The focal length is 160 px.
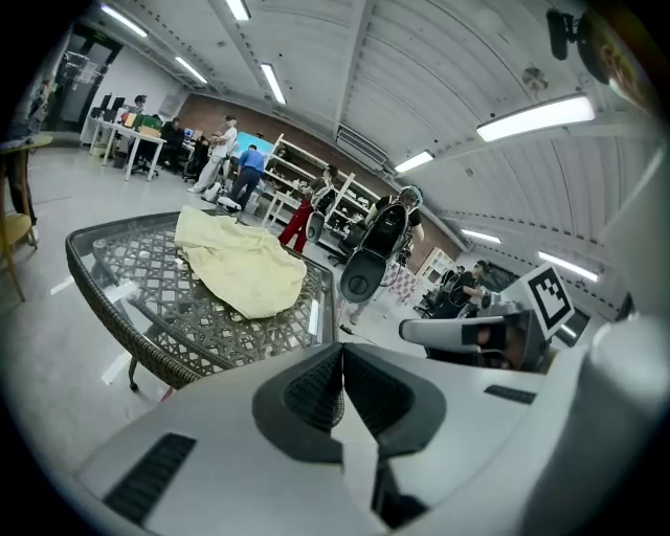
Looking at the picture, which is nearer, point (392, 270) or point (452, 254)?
point (392, 270)

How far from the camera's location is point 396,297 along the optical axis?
2.247 metres

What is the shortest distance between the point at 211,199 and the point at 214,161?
780 millimetres

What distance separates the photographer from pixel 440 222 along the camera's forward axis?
4.339 meters

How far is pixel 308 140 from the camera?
3494 millimetres

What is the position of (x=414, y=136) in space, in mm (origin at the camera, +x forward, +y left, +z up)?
(2183, -1367, 2325)

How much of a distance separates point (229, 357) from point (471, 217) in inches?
190.91

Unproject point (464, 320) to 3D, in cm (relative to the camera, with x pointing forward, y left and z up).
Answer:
(12.3, -12.1, -5.2)

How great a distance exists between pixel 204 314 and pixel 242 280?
0.123m

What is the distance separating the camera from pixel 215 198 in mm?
2365

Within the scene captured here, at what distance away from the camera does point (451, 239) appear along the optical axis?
4747 mm

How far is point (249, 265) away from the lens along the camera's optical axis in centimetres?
39.9

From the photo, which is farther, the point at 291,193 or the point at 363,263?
the point at 291,193

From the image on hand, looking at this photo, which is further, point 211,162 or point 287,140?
point 287,140

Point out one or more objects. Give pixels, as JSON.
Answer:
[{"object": "ribbed ceiling", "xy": [419, 62]}]

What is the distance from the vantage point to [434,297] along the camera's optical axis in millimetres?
3550

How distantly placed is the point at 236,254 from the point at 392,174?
15.108ft

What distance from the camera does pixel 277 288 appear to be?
1.229ft
